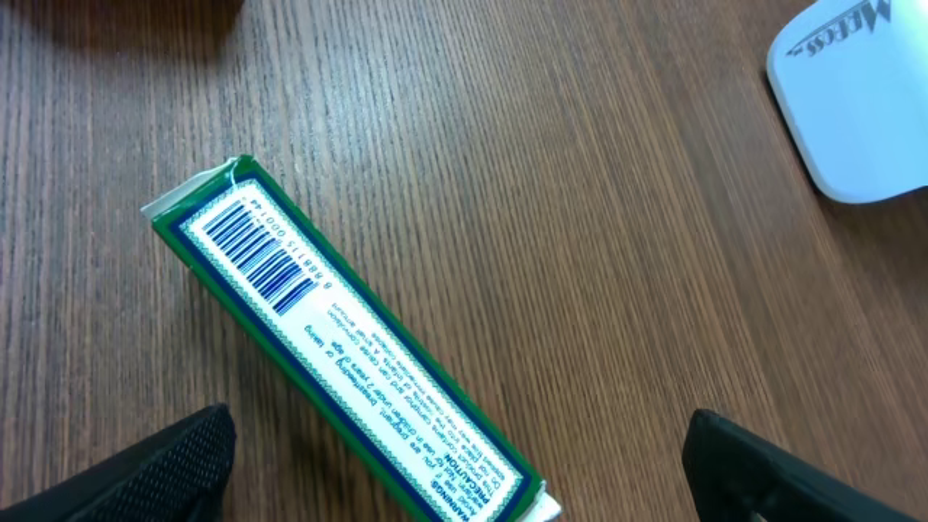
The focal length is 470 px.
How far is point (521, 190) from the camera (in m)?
0.16
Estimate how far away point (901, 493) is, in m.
0.17
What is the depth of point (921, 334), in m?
0.20
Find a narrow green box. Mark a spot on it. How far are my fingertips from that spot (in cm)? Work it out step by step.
Where the fingertips would meet: pixel (458, 432), depth ≈ 9.5 cm
Narrow green box: pixel (429, 444), depth ≈ 9.3 cm
Forward = object depth − fingertip depth = 9.3 − 9.5 = -0.2 cm
Right of the fingertips ≈ -0.6 cm
Down from the fingertips ≈ 0.2 cm
Distance = √(forward² + right² + down²) = √((-0.2)² + (-0.6)² + 0.2²) = 0.7 cm
